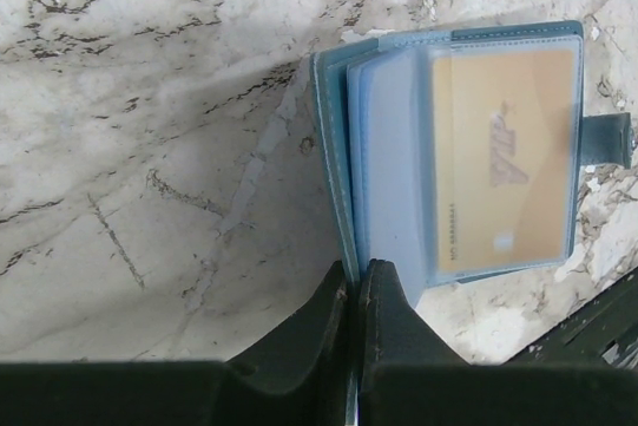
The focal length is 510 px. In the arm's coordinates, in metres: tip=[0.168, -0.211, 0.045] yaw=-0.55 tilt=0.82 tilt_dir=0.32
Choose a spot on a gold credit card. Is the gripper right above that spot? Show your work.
Gold credit card: pixel (504, 92)
Going straight down, the gripper lands at: (302, 236)
Error right in the picture ≈ 0.059 m
Error up in the picture ≈ 0.049 m
Picture right, in the arm's axes = (cos(yaw), sin(yaw)) = (cos(-0.55), sin(-0.55)) = (0.853, -0.523)
Picture up, in the arm's axes = (-sin(yaw), cos(yaw)) = (0.523, 0.853)
Move = error right · picture right + error up · picture up = 0.059 · (0.853, -0.523) + 0.049 · (0.523, 0.853) = (0.076, 0.011) m
Target = tip + move = (0.168, -0.211) + (0.076, 0.011) = (0.244, -0.200) m
Length of the move = √(0.076² + 0.011²) = 0.077 m
Lined up (within 0.02 m)? 0.077 ≥ 0.02, so no
